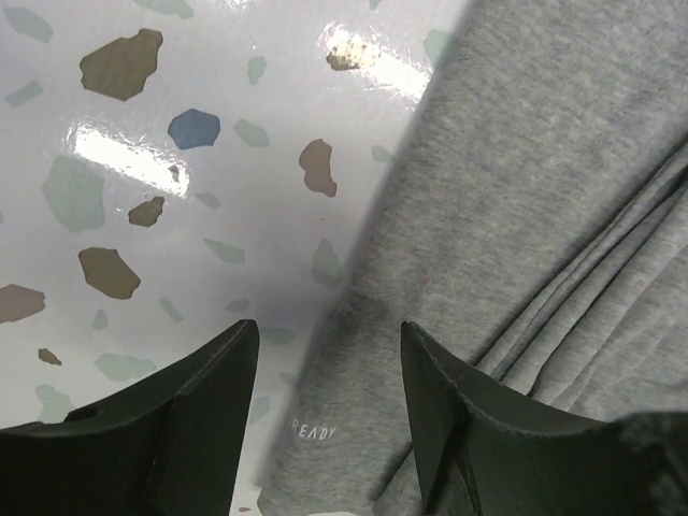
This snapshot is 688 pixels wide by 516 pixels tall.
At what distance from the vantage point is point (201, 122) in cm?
13.0

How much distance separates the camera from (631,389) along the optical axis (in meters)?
0.196

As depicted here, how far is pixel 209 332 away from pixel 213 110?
7.9cm

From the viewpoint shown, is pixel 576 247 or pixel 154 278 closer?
pixel 154 278

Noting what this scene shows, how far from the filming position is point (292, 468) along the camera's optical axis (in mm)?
173

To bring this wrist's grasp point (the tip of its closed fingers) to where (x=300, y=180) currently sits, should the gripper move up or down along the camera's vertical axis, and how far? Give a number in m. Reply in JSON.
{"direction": "up", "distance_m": 0.052}

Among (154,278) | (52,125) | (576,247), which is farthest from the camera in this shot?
(576,247)

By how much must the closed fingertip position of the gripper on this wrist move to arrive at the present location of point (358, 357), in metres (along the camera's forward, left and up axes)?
(0.016, -0.011, -0.013)

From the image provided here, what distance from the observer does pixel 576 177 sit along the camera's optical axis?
0.500ft

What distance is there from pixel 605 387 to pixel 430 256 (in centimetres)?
11.5

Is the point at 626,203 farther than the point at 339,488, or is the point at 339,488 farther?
the point at 339,488

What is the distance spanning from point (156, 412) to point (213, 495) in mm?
40

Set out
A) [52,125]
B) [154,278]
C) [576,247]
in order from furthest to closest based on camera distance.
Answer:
1. [576,247]
2. [154,278]
3. [52,125]

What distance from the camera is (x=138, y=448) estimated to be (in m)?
0.063

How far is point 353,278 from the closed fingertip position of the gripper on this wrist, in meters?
0.021

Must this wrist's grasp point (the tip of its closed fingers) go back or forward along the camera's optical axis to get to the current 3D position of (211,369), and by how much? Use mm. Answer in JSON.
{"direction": "back", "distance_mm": 50}

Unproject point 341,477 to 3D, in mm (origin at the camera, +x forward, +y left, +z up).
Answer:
(183, 4, -95)

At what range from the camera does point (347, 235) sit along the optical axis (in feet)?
0.496

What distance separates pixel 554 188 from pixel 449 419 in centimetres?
10.7

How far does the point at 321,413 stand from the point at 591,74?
0.160 metres

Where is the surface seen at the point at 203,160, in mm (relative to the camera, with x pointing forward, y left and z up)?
(134, 47, 32)

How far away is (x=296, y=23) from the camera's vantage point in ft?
0.407

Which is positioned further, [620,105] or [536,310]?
[536,310]

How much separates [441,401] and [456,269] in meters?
0.078

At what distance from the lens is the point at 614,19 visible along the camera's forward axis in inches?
5.46

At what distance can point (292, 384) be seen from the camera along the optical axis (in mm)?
170

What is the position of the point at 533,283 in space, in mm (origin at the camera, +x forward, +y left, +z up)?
(167, -73, -9)
